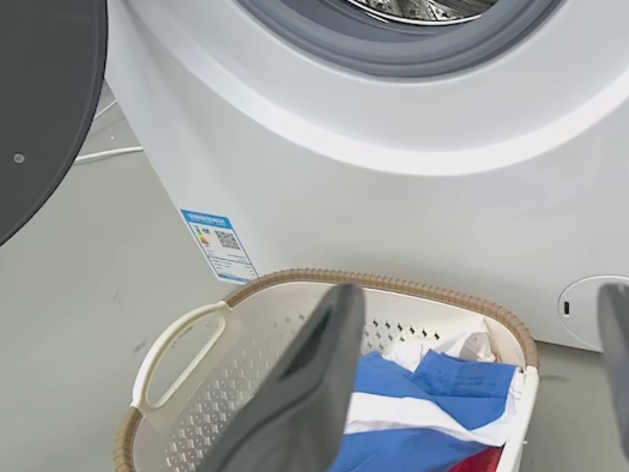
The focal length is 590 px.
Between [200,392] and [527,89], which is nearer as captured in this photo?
[527,89]

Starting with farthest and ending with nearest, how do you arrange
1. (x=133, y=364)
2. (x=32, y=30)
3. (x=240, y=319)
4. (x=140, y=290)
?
(x=140, y=290) → (x=133, y=364) → (x=240, y=319) → (x=32, y=30)

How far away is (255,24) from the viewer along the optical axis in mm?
530

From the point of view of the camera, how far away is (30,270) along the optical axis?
3.323 feet

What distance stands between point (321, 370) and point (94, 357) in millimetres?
774

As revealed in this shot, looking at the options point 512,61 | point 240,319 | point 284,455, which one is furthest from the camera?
point 240,319

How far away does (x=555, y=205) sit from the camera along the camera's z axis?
1.504 ft

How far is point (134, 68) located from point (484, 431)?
45.1cm

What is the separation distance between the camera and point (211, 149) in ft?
2.076

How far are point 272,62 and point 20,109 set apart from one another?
0.192 metres

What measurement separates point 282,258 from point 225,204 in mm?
82

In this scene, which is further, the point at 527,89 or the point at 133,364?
the point at 133,364

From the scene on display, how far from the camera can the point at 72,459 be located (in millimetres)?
695

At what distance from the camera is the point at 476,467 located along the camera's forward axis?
461 mm

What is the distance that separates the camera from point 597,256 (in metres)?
0.470

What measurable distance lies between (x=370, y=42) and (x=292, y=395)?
1.412 ft

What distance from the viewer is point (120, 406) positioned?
0.732 meters

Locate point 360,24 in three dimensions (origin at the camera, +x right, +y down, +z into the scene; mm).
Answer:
(37, -171, 499)

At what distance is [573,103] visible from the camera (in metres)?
0.411

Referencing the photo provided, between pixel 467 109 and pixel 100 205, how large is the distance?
80.0cm

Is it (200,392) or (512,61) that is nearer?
(512,61)

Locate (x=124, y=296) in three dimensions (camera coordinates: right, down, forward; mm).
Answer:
(-251, 84, 895)

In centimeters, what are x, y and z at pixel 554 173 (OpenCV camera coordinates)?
(18.3, -5.0, 44.0)
